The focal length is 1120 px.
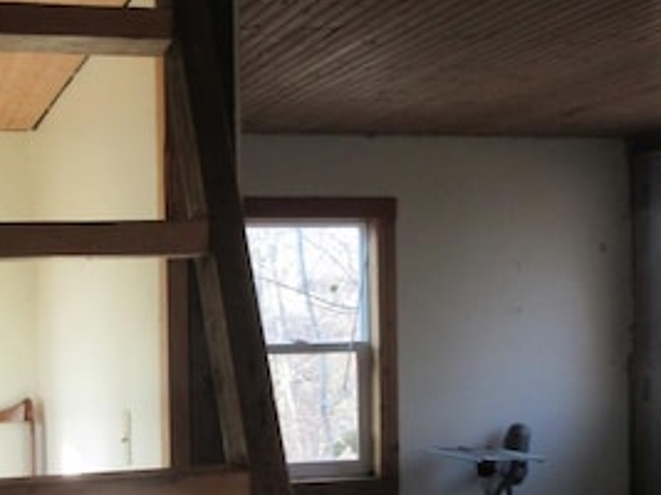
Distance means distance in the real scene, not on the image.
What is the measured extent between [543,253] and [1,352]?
7.64 ft

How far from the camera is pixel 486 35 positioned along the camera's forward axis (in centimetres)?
302

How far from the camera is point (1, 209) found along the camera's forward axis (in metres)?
4.38

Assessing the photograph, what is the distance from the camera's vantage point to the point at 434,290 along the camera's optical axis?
15.6 ft

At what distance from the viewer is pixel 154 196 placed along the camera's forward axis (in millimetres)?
2268

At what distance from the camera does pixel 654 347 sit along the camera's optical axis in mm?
4899

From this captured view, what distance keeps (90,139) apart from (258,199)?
1488mm

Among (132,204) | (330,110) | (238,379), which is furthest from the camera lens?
(330,110)

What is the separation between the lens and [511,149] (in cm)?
491

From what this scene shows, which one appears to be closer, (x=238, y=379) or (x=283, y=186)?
(x=238, y=379)

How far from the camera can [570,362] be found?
4.93 meters

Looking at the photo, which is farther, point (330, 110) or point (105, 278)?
point (330, 110)

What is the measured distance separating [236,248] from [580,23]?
1.85 metres

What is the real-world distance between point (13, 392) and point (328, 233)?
1.45 m

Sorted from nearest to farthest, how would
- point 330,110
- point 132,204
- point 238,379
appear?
point 238,379
point 132,204
point 330,110

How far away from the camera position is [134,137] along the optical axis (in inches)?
97.0

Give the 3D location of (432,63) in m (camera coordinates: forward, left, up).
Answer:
(3.34, -0.28, 0.52)

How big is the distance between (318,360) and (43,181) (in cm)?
133

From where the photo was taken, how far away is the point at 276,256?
458 cm

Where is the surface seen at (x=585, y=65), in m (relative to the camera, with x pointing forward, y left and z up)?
(3.48, -0.74, 0.53)

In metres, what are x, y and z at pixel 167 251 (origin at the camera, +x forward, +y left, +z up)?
(1.32, 0.19, 0.00)

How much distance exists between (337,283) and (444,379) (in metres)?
0.61

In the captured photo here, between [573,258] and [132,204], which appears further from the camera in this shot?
[573,258]
